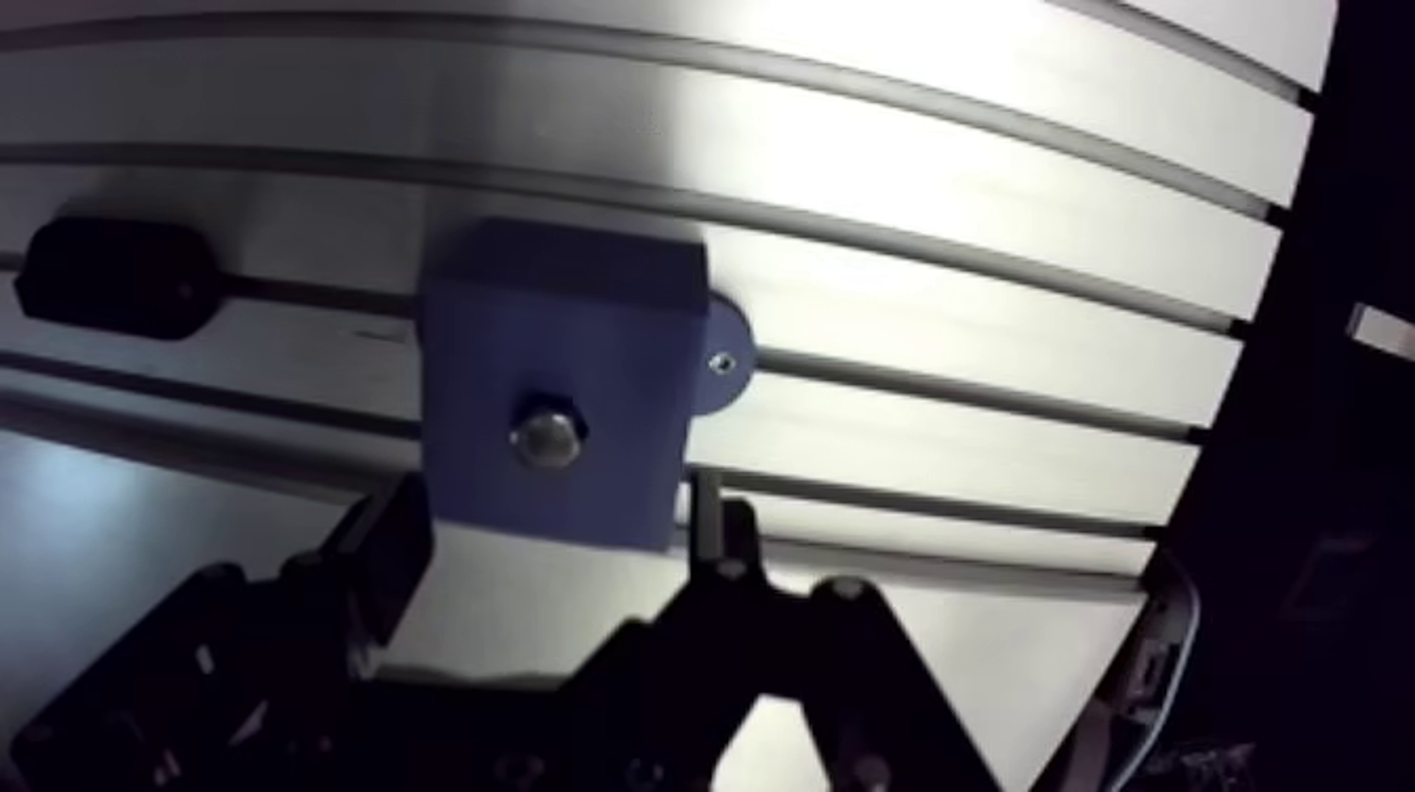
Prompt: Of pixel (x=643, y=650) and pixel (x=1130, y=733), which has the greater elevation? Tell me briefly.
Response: Pixel (x=643, y=650) is higher.

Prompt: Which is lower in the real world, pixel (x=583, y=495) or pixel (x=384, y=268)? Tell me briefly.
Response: It's pixel (x=384, y=268).

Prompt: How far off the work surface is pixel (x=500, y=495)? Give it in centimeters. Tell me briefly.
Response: Its height is 7.1 cm.

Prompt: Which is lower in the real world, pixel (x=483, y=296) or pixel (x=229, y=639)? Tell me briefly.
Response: Pixel (x=483, y=296) is lower.

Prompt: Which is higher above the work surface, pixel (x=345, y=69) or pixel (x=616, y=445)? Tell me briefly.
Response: Pixel (x=616, y=445) is higher.

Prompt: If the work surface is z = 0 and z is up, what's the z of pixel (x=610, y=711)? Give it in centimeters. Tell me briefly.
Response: Its height is 19.6 cm.

